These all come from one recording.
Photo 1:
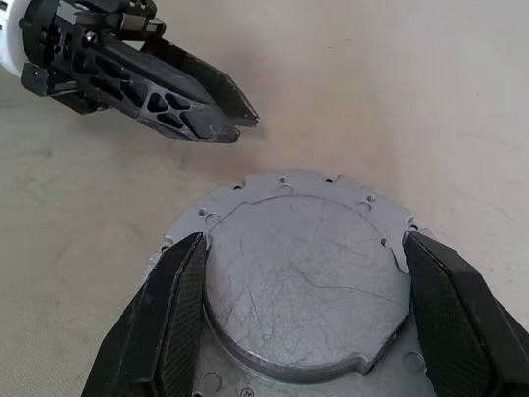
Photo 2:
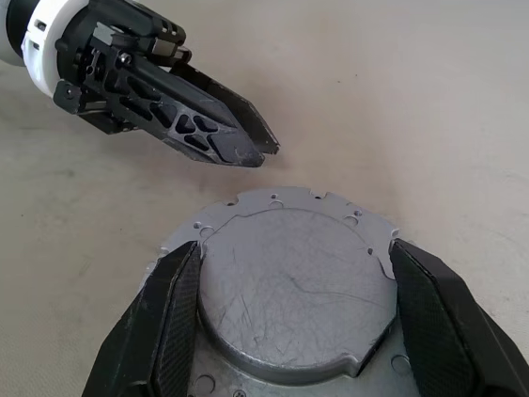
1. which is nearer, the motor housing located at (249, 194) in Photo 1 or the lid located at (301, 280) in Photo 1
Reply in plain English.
The lid, I think.
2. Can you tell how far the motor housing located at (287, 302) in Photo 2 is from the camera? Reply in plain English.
Around 0.093 m.
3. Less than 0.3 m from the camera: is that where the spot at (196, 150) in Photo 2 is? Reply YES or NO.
YES
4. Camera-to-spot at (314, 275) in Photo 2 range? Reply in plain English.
The depth is 0.099 m.
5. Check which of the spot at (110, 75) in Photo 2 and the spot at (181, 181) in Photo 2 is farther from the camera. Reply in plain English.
The spot at (181, 181) in Photo 2, by depth.
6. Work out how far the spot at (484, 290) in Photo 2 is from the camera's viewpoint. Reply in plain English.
About 0.151 m.
